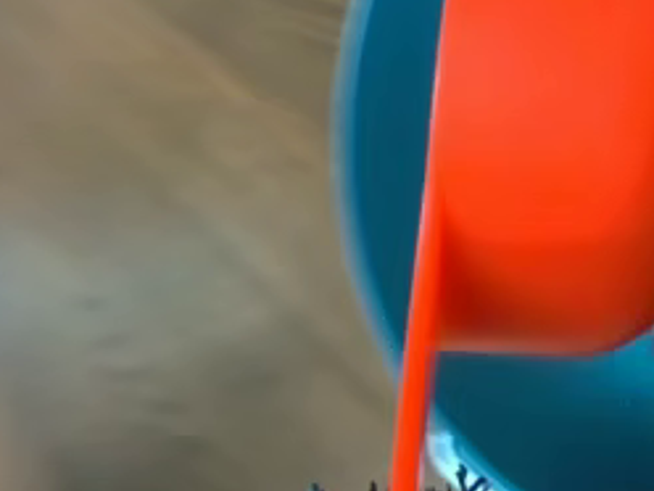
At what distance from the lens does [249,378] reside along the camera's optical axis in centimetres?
39.4

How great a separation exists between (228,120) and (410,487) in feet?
1.14

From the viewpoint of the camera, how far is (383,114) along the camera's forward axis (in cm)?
20.6

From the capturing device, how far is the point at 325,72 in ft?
1.19

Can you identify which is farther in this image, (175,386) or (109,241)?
(109,241)

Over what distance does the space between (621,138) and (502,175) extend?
0.044ft

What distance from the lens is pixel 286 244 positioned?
0.38 metres

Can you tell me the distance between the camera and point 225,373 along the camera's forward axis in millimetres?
406

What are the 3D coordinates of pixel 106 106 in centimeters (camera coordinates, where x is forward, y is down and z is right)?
(49.8, -7.8, -12.2)

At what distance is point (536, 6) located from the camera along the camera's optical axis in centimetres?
9.0

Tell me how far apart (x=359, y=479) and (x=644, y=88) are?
274 millimetres

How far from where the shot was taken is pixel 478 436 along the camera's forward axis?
0.18 meters

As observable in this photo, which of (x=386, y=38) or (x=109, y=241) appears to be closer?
(x=386, y=38)

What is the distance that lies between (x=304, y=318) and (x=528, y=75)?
11.13 inches

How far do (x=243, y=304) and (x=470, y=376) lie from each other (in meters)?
0.22

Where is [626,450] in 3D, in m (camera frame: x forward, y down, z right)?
(0.182, 0.045, 0.066)

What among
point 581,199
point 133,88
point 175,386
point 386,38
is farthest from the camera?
point 133,88

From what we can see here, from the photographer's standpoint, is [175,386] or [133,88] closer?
[175,386]

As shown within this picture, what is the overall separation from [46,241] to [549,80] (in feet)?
1.63

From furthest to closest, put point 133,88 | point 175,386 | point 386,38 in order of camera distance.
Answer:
point 133,88 > point 175,386 > point 386,38

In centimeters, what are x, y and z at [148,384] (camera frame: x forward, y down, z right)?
(45.5, 7.1, -9.0)

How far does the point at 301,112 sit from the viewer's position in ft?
1.22

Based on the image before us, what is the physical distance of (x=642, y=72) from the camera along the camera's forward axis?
0.289ft
